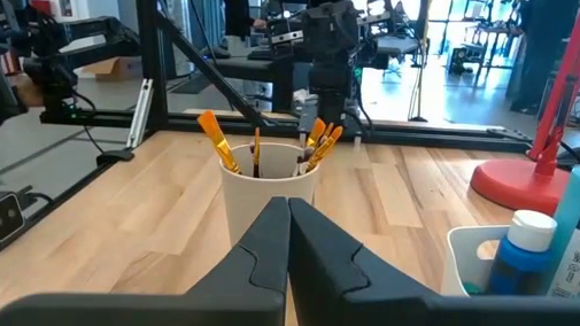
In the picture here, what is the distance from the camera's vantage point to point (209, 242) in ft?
1.346

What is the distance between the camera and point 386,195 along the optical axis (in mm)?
543

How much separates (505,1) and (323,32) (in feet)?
16.353

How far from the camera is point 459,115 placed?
3592mm

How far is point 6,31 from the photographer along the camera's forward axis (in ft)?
1.924

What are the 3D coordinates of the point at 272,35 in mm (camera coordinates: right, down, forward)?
(-27, -193, 567)

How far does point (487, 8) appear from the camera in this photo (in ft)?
15.012

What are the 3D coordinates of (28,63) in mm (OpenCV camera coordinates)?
(-530, -202, 707)

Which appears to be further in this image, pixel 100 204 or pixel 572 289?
pixel 100 204

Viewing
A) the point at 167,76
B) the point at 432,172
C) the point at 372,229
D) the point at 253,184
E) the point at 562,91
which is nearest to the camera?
the point at 253,184

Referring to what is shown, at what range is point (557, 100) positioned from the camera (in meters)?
0.512

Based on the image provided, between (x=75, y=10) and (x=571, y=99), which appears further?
(x=75, y=10)

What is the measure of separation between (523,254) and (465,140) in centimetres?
49.4

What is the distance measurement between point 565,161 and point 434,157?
0.191 m

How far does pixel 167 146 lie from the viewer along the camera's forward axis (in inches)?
27.08

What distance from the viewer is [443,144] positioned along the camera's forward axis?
74.7cm

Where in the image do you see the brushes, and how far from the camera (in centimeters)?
(215, 144), 28.0 centimeters

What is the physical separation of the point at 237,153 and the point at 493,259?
0.779 feet
